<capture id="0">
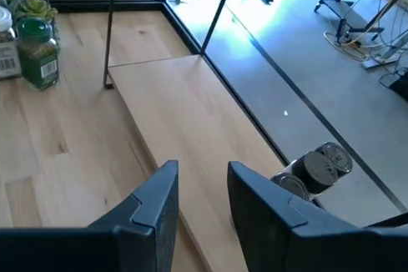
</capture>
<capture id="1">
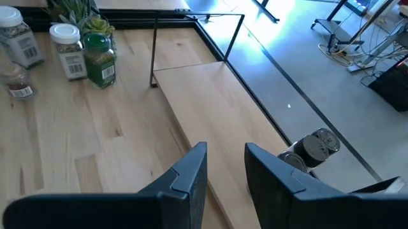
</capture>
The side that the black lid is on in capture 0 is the right.
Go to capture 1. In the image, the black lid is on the right.
